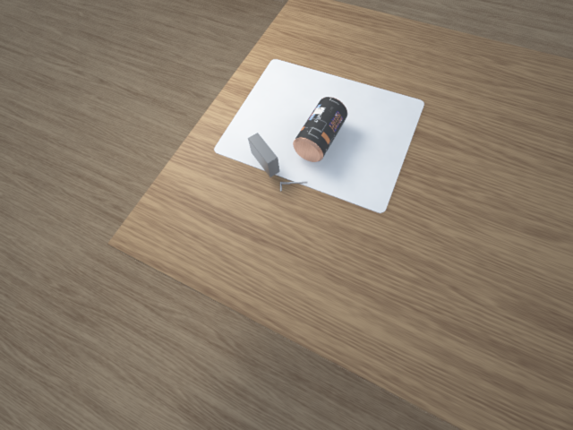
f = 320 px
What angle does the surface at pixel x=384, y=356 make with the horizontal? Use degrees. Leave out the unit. 0
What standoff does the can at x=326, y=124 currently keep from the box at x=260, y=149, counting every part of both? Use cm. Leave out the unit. 4.5
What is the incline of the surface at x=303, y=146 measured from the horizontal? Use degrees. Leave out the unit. 89
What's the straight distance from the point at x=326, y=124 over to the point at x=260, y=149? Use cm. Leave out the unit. 13.2
